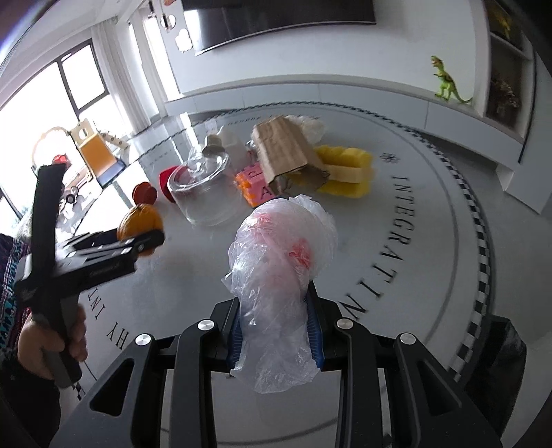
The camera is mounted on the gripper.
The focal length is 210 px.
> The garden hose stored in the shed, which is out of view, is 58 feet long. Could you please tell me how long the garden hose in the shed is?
The garden hose is 58 feet long.
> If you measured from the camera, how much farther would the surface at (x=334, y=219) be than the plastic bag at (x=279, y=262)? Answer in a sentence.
Compared with the plastic bag at (x=279, y=262), the surface at (x=334, y=219) is farther from the lens by 4.8 inches.
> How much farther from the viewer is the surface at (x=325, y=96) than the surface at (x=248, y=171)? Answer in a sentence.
Measured from the camera, the surface at (x=325, y=96) sits behind the surface at (x=248, y=171) by 32.1 inches.
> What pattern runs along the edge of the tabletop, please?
A black-and-white checkered pattern
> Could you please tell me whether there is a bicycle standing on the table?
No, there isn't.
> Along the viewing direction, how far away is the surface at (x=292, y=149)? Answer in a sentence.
The surface at (x=292, y=149) is at a depth of 7.4 inches.
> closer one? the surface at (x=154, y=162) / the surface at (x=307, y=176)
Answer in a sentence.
Comparing how far the surface at (x=154, y=162) and the surface at (x=307, y=176) are from the camera, the nearer is the surface at (x=307, y=176).
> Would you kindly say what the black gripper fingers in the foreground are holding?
A crumpled, translucent plastic bag
